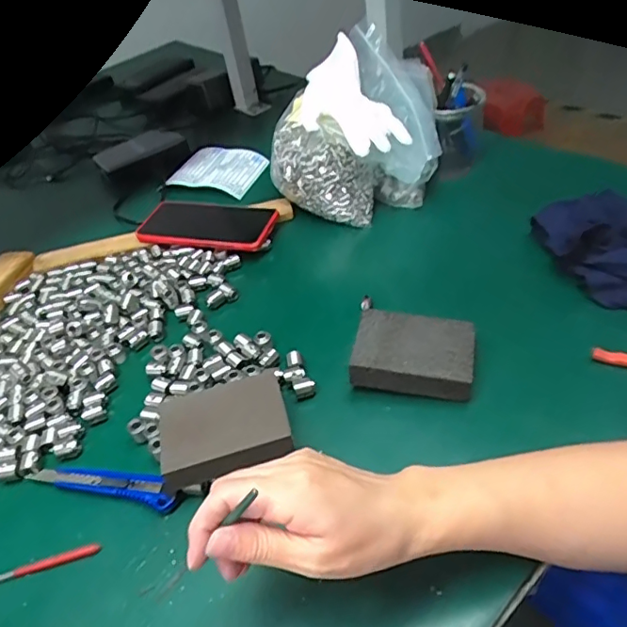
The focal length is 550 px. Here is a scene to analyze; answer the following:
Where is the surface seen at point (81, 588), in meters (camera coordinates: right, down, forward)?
(-0.160, 0.189, 0.380)

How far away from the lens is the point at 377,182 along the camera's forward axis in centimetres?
64.0

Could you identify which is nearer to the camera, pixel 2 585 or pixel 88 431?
pixel 2 585

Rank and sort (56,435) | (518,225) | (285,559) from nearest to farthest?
(285,559)
(56,435)
(518,225)

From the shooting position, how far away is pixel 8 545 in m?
0.406

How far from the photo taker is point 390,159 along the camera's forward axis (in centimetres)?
58.9

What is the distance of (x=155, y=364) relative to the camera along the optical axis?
501mm

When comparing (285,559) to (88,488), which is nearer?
(285,559)

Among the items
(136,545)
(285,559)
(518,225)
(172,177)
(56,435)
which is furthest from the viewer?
(172,177)

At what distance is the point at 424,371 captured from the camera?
1.448ft

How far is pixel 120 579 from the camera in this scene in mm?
383

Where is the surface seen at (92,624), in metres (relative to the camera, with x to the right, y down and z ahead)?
(-0.145, 0.204, 0.363)

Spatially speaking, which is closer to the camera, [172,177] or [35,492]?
[35,492]

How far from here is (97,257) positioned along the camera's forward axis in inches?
24.70

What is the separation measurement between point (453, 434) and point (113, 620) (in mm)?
293

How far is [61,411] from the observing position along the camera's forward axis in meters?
0.478

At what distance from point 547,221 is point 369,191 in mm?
188

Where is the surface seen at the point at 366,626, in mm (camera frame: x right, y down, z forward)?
(33, 193, 341)

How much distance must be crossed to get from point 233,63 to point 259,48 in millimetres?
152

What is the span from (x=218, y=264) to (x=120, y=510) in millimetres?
273

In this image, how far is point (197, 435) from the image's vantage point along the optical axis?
16.38 inches

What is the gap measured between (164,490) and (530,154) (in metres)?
0.564

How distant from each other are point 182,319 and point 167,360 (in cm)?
5.9
